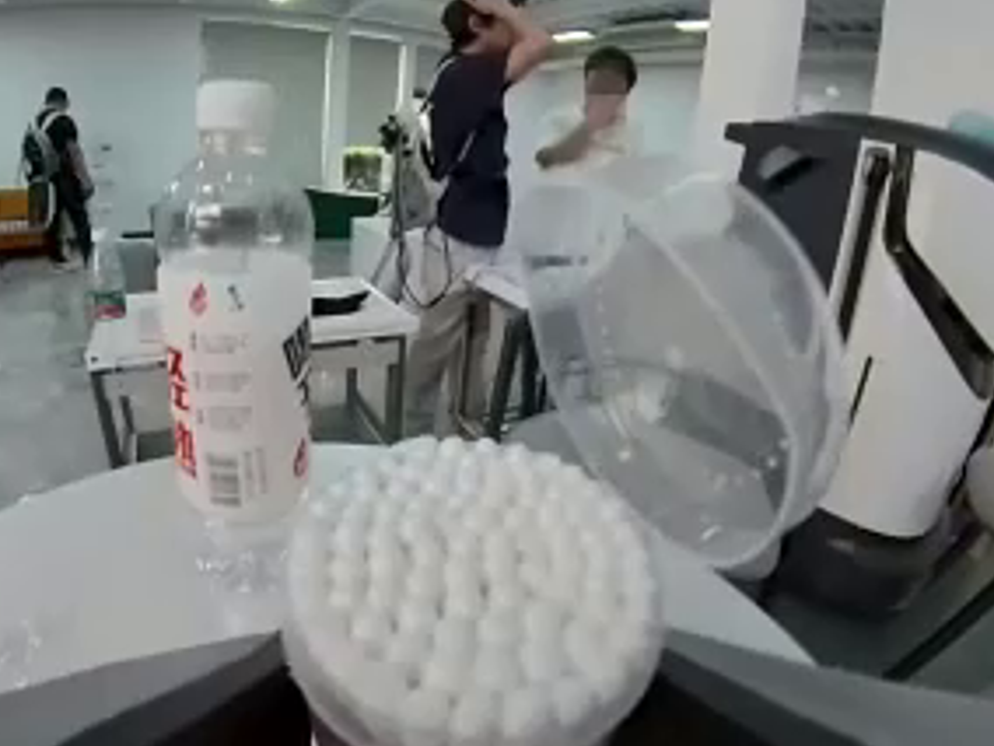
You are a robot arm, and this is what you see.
Width of the bottle seen at 232,222 please. (in centimeters)
5.6
